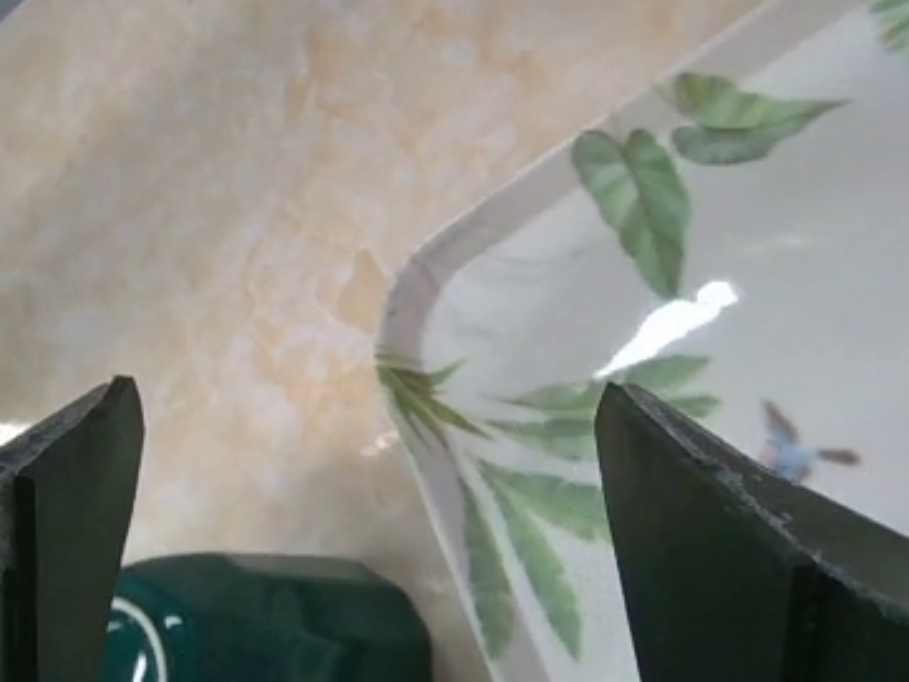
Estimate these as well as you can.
Q1. If one sentence says the leaf-patterned tray at (890, 237) is not left of centre and another says the leaf-patterned tray at (890, 237) is not right of centre, which sentence is wrong, the first or the second?
[a] the first
[b] the second
A1. b

Q2. To slide the leaf-patterned tray at (890, 237) to the nearest side edge of the photo, which way should it move, right or left?
[a] left
[b] right
A2. b

